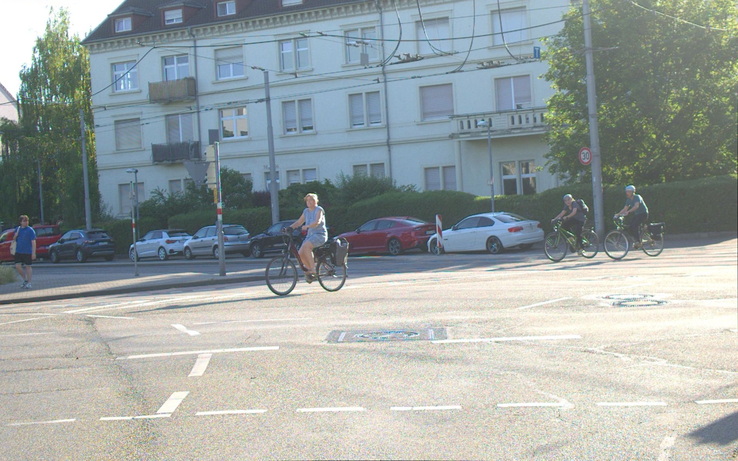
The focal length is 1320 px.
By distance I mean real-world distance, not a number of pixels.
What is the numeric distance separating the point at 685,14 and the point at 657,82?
5639 mm

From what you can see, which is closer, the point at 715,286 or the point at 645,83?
the point at 715,286

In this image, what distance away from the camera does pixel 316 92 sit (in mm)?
74426

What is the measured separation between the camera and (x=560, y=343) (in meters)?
13.1

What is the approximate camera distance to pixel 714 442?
8.06m

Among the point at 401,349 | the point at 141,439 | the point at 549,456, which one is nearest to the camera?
the point at 549,456

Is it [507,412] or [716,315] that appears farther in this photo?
[716,315]

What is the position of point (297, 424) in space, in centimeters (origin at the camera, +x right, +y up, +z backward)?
(-46, -134, -889)

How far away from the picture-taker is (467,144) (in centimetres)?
6795

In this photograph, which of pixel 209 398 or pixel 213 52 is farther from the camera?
pixel 213 52

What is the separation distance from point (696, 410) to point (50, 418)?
4680 mm

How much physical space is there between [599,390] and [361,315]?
277 inches

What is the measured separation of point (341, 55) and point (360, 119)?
3.76 meters

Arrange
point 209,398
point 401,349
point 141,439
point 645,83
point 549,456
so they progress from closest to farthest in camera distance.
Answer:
point 549,456
point 141,439
point 209,398
point 401,349
point 645,83

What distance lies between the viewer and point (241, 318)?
17.1m

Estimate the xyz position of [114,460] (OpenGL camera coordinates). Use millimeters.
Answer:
(-1522, -1406, -7943)

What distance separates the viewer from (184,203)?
68462 mm

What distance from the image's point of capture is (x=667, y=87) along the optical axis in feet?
156

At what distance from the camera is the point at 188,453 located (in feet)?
26.8

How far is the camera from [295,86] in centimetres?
7505

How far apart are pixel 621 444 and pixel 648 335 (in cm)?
569

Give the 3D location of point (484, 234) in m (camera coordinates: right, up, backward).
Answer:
(4.07, -0.29, -45.39)

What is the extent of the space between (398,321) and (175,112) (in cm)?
6511
